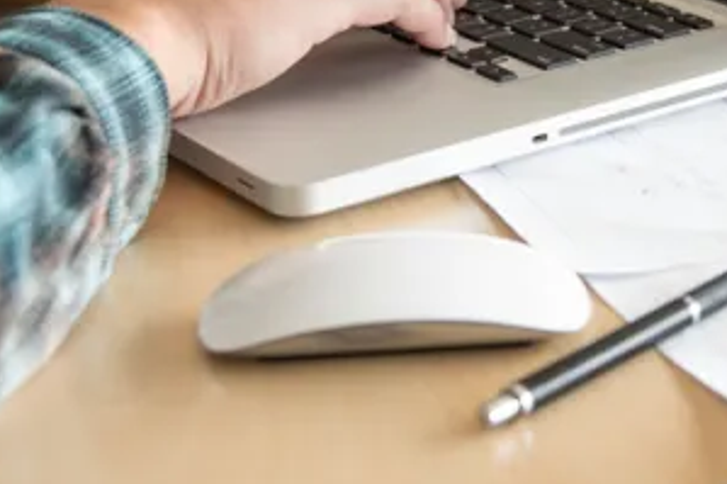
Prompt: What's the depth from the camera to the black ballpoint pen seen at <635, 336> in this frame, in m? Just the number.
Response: 0.930

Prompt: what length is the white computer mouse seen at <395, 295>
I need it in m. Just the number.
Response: 0.119

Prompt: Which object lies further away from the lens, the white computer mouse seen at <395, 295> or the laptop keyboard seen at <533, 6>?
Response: laptop keyboard

